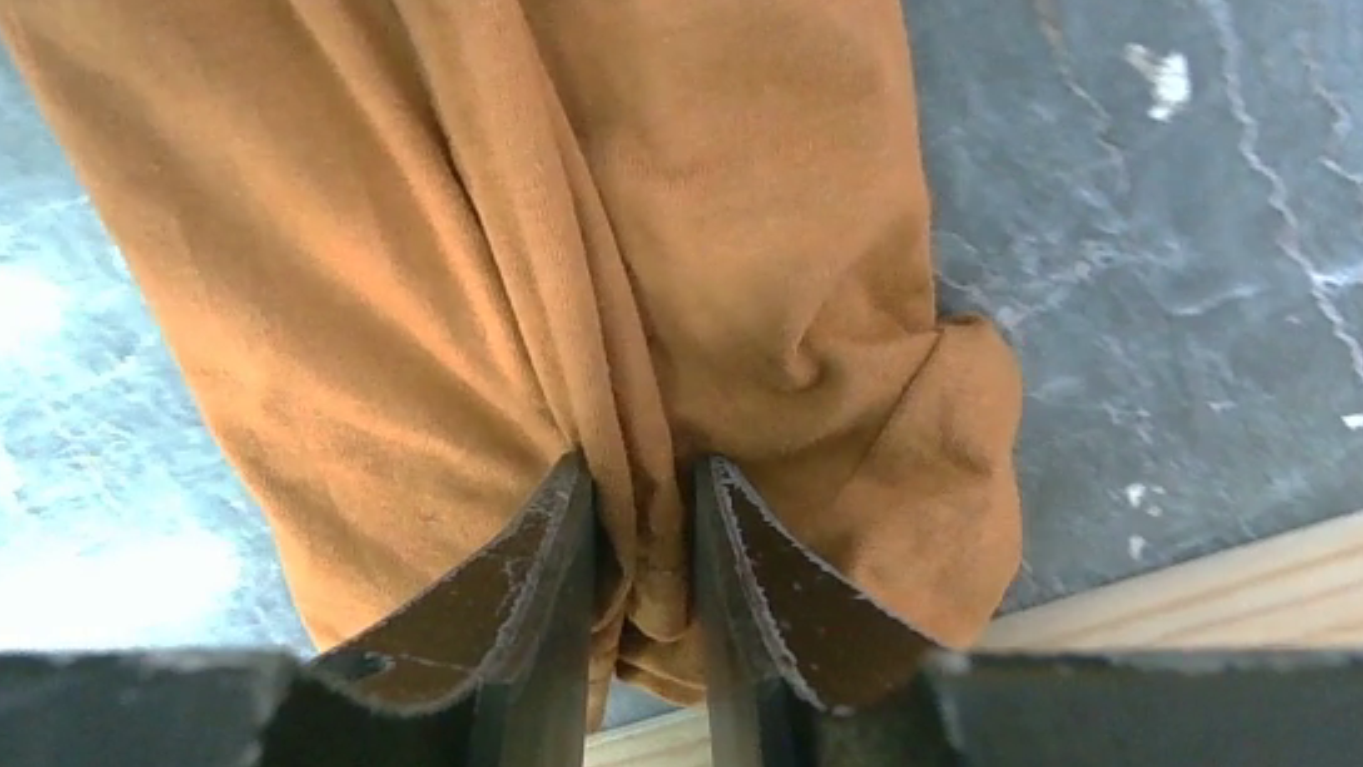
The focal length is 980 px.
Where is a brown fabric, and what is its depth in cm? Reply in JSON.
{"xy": [469, 76], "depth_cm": 12.0}
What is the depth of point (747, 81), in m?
0.123
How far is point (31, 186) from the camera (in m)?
0.137
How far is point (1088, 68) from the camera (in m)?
0.125
